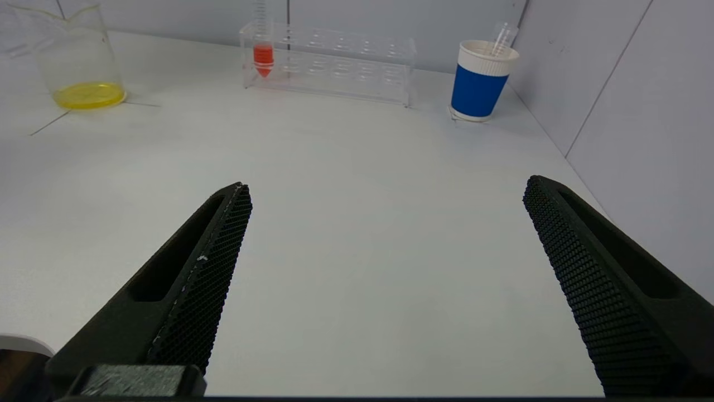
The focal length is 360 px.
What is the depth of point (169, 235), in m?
0.281
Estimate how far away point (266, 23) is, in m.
0.513
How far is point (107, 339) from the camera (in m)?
0.067
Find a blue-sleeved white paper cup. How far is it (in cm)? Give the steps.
Location: (482, 70)
Opposite edges: (468, 120), (491, 42)
Span in pixels = sqrt((491 - 468)^2 + (120 - 42)^2) = 81 px
True span ≈ 11.1 cm
Depth = focal length * true span / span in pixels = 360 * 11.1 / 81 = 49.3 cm
